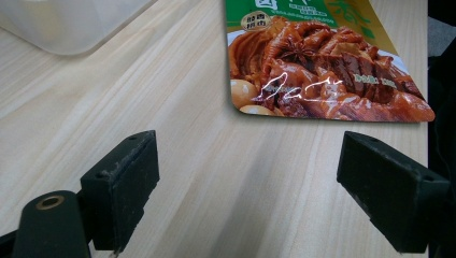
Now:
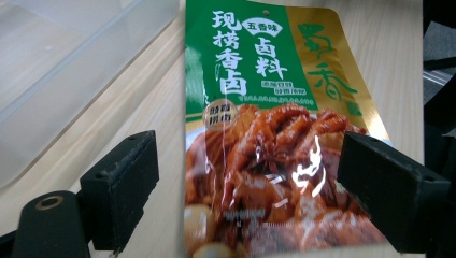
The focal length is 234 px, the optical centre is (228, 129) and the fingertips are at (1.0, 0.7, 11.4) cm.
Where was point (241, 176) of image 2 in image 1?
[276, 62]
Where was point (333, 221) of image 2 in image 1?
[352, 103]
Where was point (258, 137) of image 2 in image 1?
[289, 38]
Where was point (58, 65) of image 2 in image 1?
out of view
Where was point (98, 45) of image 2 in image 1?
out of view
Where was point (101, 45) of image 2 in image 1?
out of view
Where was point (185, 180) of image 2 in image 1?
[229, 63]
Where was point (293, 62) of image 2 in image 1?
out of view
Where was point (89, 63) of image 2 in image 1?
out of view
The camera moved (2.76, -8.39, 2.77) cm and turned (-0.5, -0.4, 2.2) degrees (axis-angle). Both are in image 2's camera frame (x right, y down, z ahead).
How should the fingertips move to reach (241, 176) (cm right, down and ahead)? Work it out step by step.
Same point in image 1: (276, 62)
Lens distortion: small
With the camera's turn undone = (276, 62) rotated by (0.5, 0.4, -2.2) degrees = (275, 58)
Disparity in y = 58 - 176 = -118 px
Pixels from centre = 58 - 129 = -71 px
Depth = (focal length * move down - pixels from centre * move ahead) / disparity = (234 * (-8.39) - (-71) * 2.77) / (-118) = (-1963.26 - (-196.67)) / (-118) = -1766.59 / (-118) = 15.0 cm
Right of the camera = (x - centre x) * depth / focal length = (241 - 228) * 15.0 / 234 = 0.8 cm
Down from the camera = (y - centre y) * depth / focal length = (176 - 129) * 15.0 / 234 = 3.0 cm
From the fingertips = (right, down, depth) - fingertips = (0.8, 3.0, 15.0) - (1.0, 0.7, 11.4) = (-0.2, 2.3, 3.6) cm
Between the fingers? no
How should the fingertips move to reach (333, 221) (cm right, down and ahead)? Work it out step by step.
Same point in image 1: (352, 103)
Lens distortion: small
With the camera's turn undone = (352, 103) rotated by (0.5, 0.4, -2.2) degrees = (353, 96)
Disparity in y = 96 - 221 = -125 px
Pixels from centre = 96 - 129 = -33 px
Depth = (focal length * move down - pixels from centre * move ahead) / disparity = (234 * (-8.39) - (-33) * 2.77) / (-125) = (-1963.26 - (-91.41)) / (-125) = -1871.85 / (-125) = 15.0 cm
Right of the camera = (x - centre x) * depth / focal length = (333 - 228) * 15.0 / 234 = 6.7 cm
Down from the camera = (y - centre y) * depth / focal length = (221 - 129) * 15.0 / 234 = 5.9 cm
From the fingertips = (right, down, depth) - fingertips = (6.7, 5.9, 15.0) - (1.0, 0.7, 11.4) = (5.7, 5.2, 3.6) cm
Between the fingers? no
